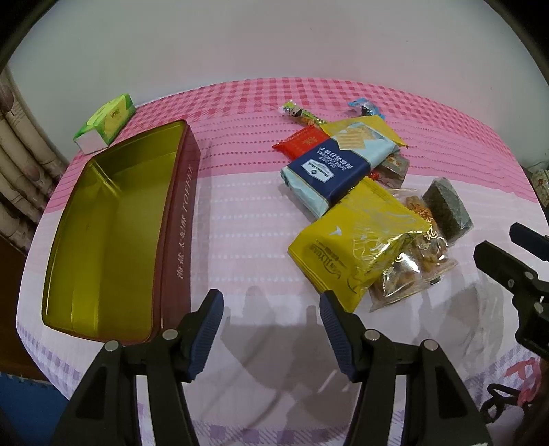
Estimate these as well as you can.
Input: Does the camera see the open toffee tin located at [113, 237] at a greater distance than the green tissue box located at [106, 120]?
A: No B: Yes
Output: A: No
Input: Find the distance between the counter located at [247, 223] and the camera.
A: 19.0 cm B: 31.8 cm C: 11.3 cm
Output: A: 19.0 cm
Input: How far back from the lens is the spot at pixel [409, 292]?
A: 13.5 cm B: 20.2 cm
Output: A: 13.5 cm
